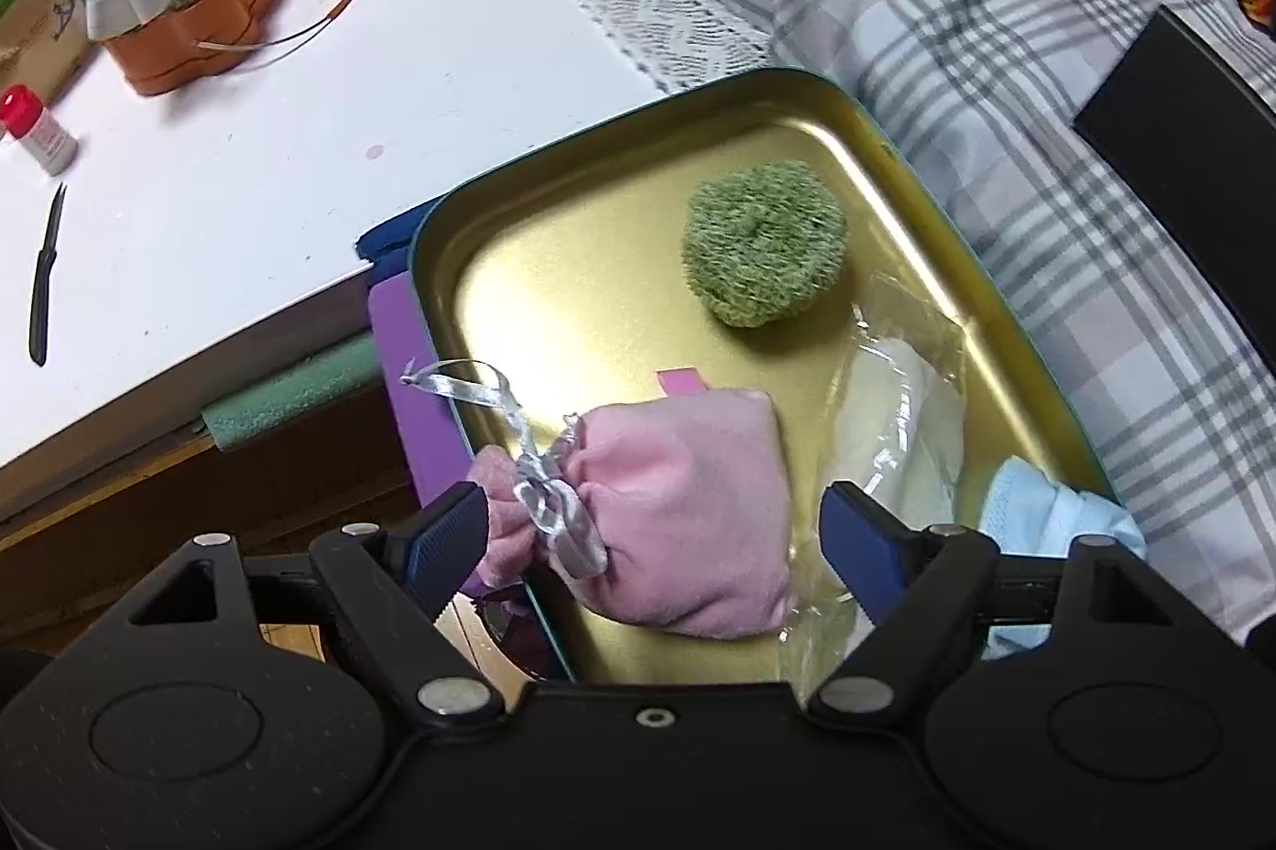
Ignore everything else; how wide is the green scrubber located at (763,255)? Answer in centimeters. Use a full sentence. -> The green scrubber located at (763,255) is roughly 6.1 cm across.
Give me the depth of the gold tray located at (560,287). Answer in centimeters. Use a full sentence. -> From the viewpoint of this photo, the gold tray located at (560,287) is 27.6 cm away.
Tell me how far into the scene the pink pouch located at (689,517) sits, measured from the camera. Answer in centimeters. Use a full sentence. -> Along the camera's viewing axis, the pink pouch located at (689,517) is 19.3 cm out.
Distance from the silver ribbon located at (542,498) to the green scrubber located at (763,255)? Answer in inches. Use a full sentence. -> Between the green scrubber located at (763,255) and the silver ribbon located at (542,498), the distance is 4.3 in.
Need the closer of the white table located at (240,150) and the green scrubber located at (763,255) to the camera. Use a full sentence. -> Between the white table located at (240,150) and the green scrubber located at (763,255), the one that comes first in depth is the green scrubber.
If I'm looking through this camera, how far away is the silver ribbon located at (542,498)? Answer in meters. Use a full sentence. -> Looking through the camera, the silver ribbon located at (542,498) is about 0.188 m away.
